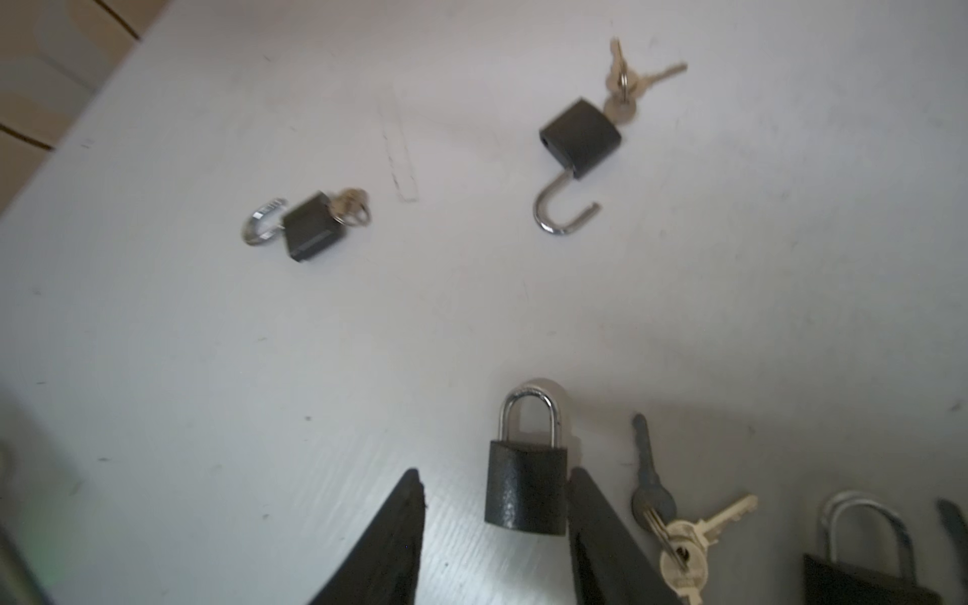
Prompt: Measuring x from the photo's centre, increasing to the right, is the silver key at (704, 532)'s horizontal error negative or positive?
a: positive
b: negative
Response: a: positive

Prompt: If a waterline drawn on the image rose steadily from its bottom edge, which of the dark padlock at (580, 137) or the silver key at (704, 532) would it reach last?
a: the silver key
b: the dark padlock
Response: b: the dark padlock

Prompt: For 'the gripper does not have the silver key at (704, 532) on its ___ side' to be accurate in the camera view, which word goes in the blank, left or right?
a: left
b: right
Response: a: left

